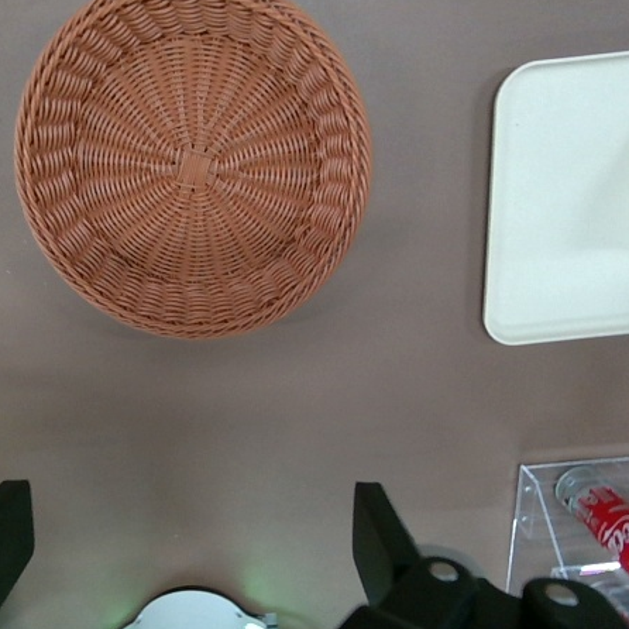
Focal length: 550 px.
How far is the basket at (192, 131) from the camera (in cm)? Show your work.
Real size ≈ 28.7 cm
Edges: (64, 26), (321, 283)
Size in the image = √((321 − 64)² + (283 − 26)²) = 363 px
Depth = focal length × real size / size in the image = 550 × 28.7 / 363 = 43.5 cm
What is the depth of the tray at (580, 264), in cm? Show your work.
Real size ≈ 26.7 cm
Edges: (584, 57), (584, 337)
Size in the image = 337 − 57 = 280 px
Depth = focal length × real size / size in the image = 550 × 26.7 / 280 = 52.4 cm
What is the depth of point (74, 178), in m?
0.49
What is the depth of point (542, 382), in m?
0.58
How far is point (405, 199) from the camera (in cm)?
51.3
